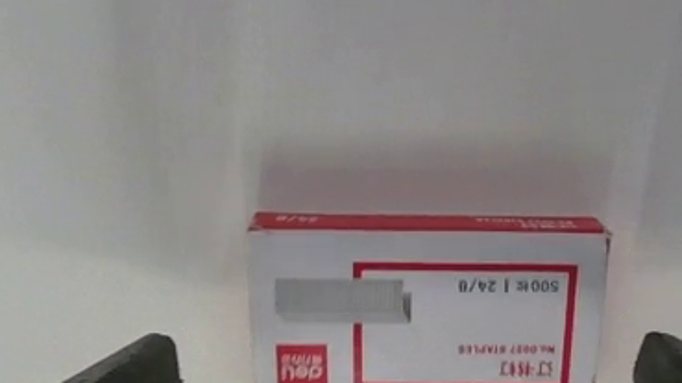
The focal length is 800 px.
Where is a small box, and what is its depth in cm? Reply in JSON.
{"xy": [422, 311], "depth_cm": 15.4}
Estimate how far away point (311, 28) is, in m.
0.150
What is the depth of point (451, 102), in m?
0.154
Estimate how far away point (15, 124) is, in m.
0.153
